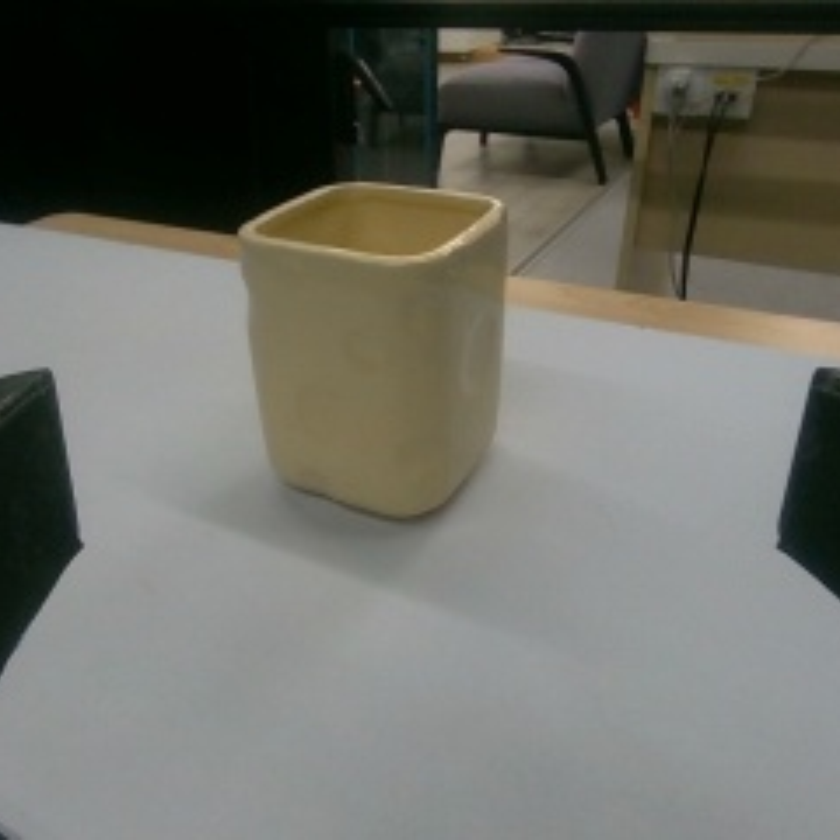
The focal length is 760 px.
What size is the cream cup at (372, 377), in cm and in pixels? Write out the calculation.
Real span ≈ 13.7 cm
Endpoints: (372, 183), (372, 512)
Apparent span = 512 - 183 = 329 px
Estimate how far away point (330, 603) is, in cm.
26.2
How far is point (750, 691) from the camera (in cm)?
22.1
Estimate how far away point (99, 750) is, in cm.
21.7
